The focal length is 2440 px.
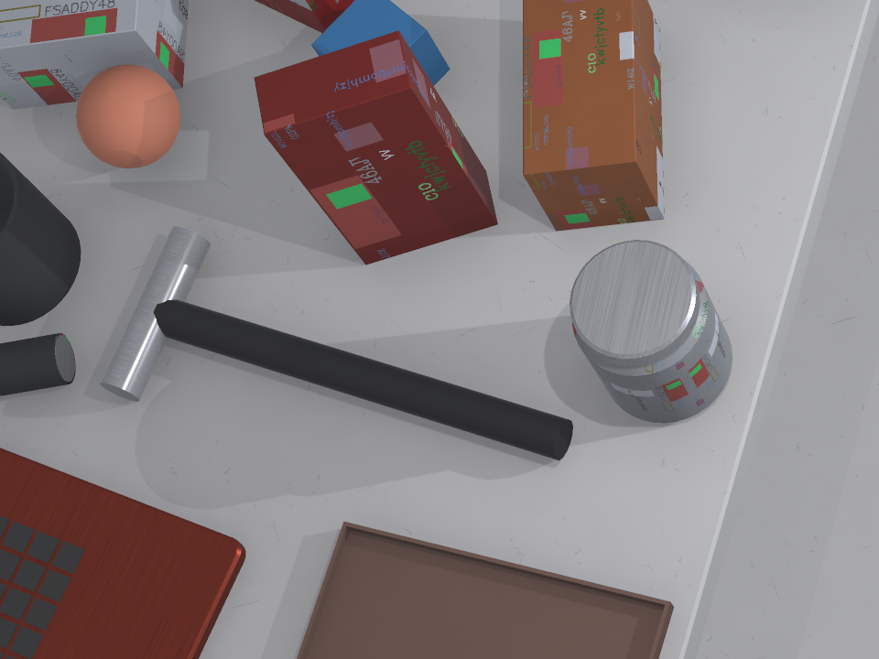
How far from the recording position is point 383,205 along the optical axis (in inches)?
57.26

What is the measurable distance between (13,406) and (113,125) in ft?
0.62

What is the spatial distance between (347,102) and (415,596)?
29.2cm

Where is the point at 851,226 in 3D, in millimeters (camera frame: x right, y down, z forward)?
(399, -100, 2366)

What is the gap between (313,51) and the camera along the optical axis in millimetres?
1591

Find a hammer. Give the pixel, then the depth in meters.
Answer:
(306, 360), 1.477 meters

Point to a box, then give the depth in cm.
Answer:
(376, 147), 139.3 cm

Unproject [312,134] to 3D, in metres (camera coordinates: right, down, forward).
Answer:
(-0.071, -0.109, 1.366)

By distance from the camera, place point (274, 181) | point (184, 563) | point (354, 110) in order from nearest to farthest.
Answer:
point (354, 110)
point (184, 563)
point (274, 181)

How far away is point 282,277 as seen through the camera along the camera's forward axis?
60.35 inches

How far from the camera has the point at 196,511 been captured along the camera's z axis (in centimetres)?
148.8

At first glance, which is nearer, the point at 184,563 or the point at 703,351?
the point at 703,351

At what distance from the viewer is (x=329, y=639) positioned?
1.43 m

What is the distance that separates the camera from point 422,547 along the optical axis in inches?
56.40

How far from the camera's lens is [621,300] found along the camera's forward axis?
134.6 cm

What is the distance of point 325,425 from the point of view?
1485mm

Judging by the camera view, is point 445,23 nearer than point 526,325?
No

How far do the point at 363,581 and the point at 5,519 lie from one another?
0.780ft

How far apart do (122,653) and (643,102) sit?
1.476 feet
